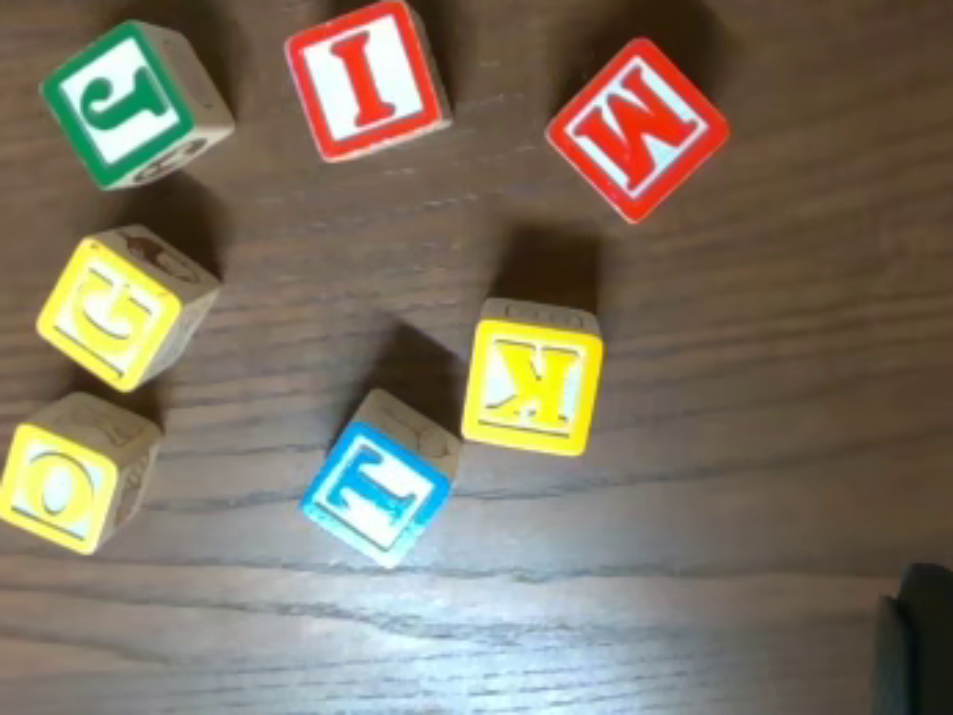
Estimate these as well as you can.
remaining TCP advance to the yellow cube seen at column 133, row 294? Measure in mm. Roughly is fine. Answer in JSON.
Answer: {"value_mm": 135}
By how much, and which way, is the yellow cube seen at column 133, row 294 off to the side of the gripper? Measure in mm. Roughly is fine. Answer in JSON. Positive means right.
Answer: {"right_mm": -68}
